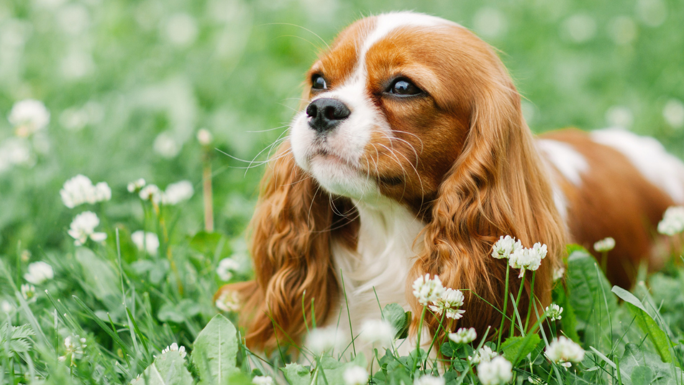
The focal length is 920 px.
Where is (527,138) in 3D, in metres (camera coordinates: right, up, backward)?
(0.47, 0.14, -2.28)

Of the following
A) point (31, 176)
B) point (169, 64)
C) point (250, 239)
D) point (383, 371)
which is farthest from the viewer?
point (169, 64)

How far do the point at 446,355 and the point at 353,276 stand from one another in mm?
446

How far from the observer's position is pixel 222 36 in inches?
176

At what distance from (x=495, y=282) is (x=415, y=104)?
48 cm

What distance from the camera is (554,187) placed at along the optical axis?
250cm

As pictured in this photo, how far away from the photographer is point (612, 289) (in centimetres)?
223

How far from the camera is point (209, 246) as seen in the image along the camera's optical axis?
2.78 m

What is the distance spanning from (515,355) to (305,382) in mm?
470

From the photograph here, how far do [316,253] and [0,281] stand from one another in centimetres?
91

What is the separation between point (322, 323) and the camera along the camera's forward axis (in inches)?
98.9

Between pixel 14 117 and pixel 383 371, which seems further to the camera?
pixel 14 117

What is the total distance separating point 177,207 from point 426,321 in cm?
105

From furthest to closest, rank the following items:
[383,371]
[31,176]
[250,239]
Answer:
1. [31,176]
2. [250,239]
3. [383,371]

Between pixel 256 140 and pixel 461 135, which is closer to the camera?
pixel 461 135

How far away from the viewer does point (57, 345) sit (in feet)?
7.42

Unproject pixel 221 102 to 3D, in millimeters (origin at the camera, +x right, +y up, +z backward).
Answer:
(-513, 385, -3953)

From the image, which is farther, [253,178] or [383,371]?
[253,178]

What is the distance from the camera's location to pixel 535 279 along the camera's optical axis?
2.19 metres

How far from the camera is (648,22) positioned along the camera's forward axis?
4.66 meters

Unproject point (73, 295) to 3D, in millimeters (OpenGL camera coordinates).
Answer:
(-674, -258, -2387)

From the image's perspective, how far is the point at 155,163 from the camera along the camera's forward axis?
3.48 meters

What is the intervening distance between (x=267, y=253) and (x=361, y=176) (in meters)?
0.47
